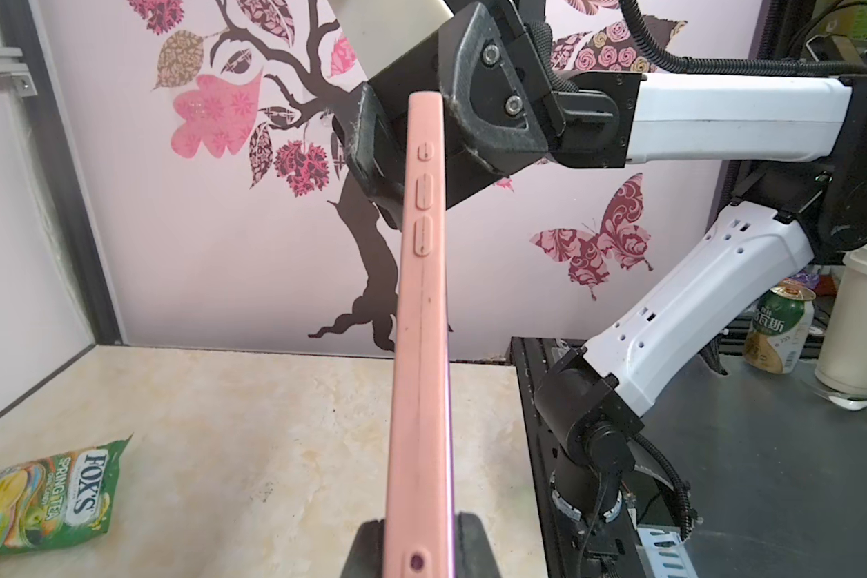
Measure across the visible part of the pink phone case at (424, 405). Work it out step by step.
True size ≈ 1.1 cm
Edge pixels: (391, 404), (450, 406)
Apparent size = √((450 - 391)² + (406 - 404)²) = 59 px
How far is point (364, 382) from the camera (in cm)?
67.9
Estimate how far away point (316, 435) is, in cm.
58.3
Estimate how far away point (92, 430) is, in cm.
59.8
